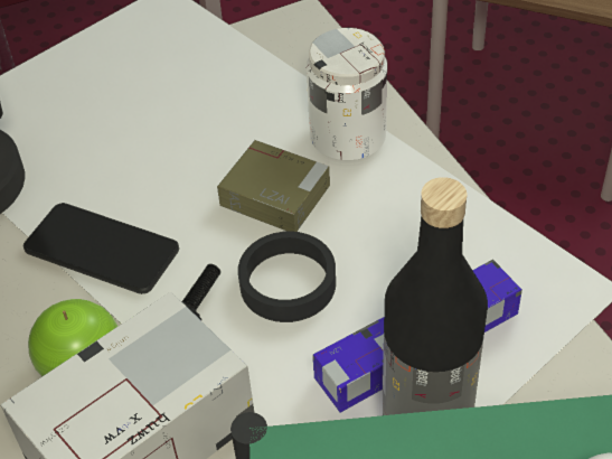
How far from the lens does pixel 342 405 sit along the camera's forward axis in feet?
3.131

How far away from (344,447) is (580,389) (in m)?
0.471

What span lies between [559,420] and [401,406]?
308 millimetres

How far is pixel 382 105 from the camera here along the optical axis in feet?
3.700

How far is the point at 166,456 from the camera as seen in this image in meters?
0.889

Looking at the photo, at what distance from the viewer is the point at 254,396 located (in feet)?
3.204

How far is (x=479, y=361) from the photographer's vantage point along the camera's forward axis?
0.834 metres

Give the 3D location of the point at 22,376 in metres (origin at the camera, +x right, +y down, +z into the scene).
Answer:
(-0.254, 0.132, 1.004)

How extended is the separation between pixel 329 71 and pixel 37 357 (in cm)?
38.8

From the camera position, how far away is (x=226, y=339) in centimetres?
101.9

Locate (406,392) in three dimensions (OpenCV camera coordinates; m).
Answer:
(0.077, 0.124, 0.838)

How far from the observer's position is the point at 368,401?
968mm

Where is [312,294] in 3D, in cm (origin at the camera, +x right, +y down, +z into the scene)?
(0.6, 6.1, 101.9)

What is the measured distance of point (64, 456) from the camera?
2.779 feet

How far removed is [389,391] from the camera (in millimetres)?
861
